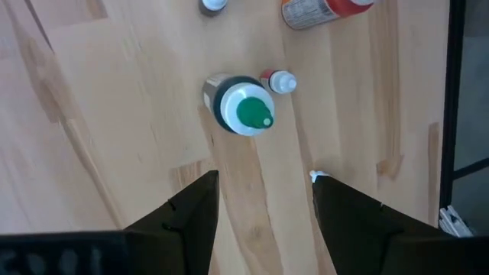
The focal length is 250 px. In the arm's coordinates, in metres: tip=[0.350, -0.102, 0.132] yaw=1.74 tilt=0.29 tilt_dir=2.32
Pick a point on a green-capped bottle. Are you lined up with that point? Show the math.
Green-capped bottle: at (244, 114)
Where the gripper would land: (225, 136)
Offset right in the image ≈ -0.006 m (measured in the arm's xy plane; from this camera angle, the point appears right of the landing spot)
Offset up in the image ≈ 0.028 m
Image right, in the arm's axes = (cos(yaw), sin(yaw)) = (cos(1.74), sin(1.74)) = (-0.168, 0.986)
Image up, in the arm's axes = (-sin(yaw), cos(yaw)) = (-0.986, -0.168)
Move = offset right × image right + offset up × image up = -0.006 × (-0.168, 0.986) + 0.028 × (-0.986, -0.168) = (-0.027, -0.011) m
Target = tip + move = (0.350, -0.102) + (-0.027, -0.011) = (0.323, -0.113) m
Distance to move = √((-0.027)² + (-0.011)²) = 0.029 m
Lined up (within 0.02 m)? 0.029 ≥ 0.02, so no
